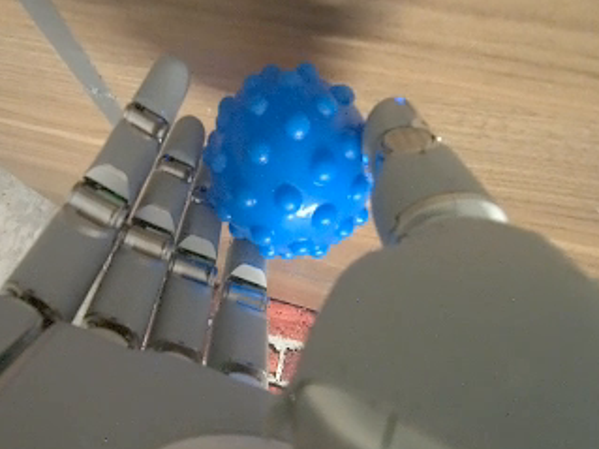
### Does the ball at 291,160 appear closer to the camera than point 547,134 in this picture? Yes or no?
yes

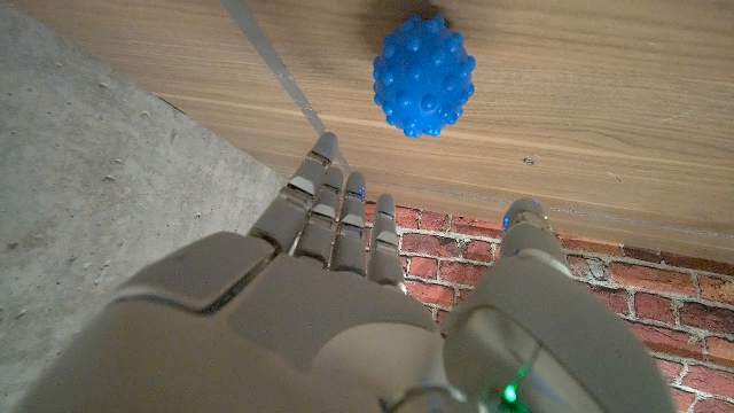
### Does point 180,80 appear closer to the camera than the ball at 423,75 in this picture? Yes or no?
no

